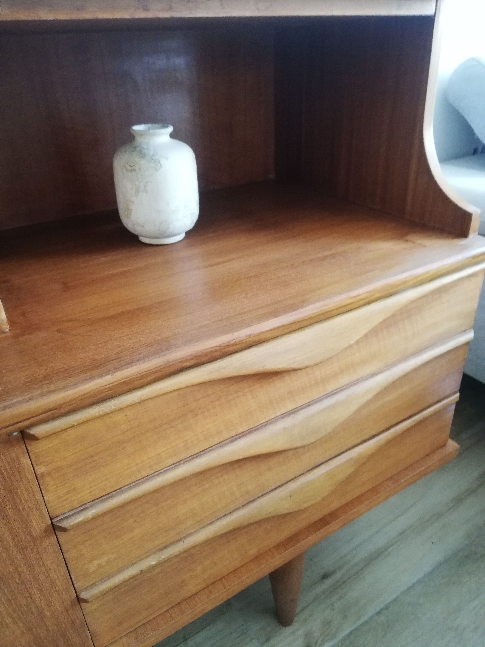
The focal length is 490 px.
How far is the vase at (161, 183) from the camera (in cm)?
57.5
